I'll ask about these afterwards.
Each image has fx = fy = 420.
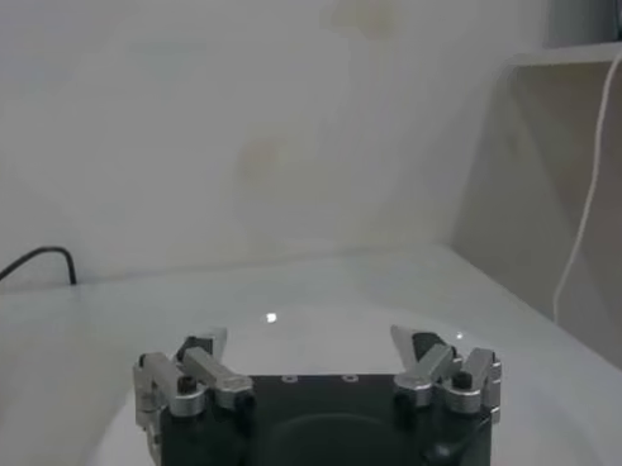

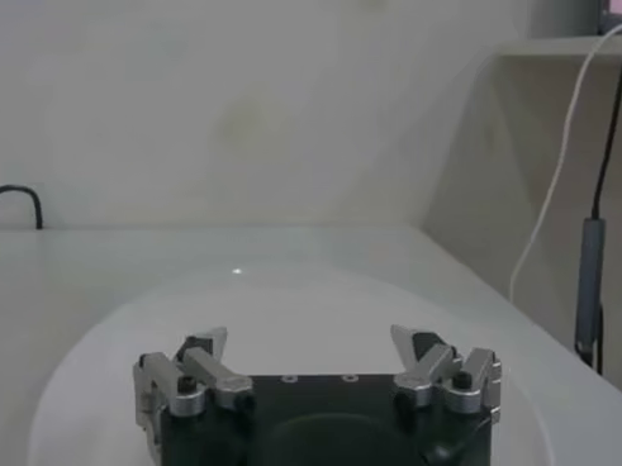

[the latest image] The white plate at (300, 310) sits 39.2 cm from the camera.
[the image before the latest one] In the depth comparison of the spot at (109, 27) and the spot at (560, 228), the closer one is the spot at (109, 27).
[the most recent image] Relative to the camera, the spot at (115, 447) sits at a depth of 23.2 cm.
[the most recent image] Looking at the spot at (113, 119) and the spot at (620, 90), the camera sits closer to the spot at (620, 90).
